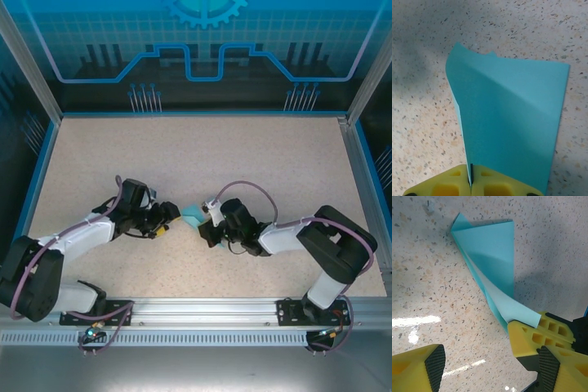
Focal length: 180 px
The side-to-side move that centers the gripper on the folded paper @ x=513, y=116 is 1.2 inches right.
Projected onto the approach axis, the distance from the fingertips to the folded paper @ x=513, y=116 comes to 1.8 inches.
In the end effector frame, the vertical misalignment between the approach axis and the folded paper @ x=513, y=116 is 0.4 inches up.
